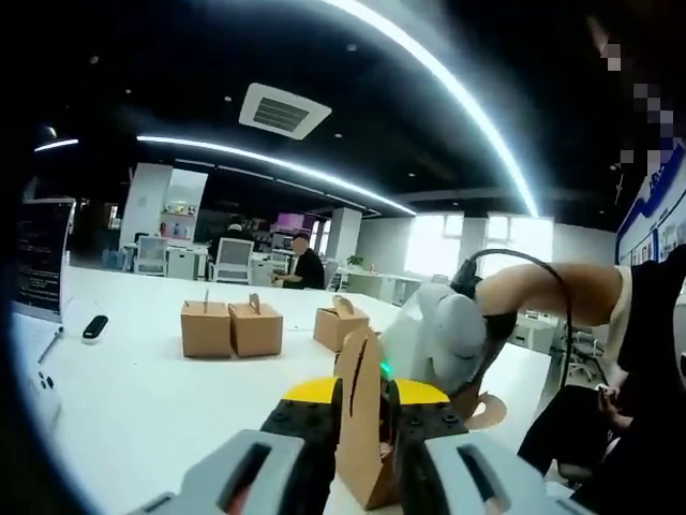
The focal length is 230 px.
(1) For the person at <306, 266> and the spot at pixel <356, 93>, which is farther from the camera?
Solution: the person at <306, 266>
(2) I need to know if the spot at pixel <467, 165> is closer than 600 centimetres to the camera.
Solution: yes
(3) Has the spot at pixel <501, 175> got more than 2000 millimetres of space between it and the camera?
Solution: yes
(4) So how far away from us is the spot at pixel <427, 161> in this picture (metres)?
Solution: 2.949 metres
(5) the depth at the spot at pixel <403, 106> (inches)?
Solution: 70.8 inches
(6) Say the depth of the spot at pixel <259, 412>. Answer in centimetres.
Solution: 24.3 centimetres
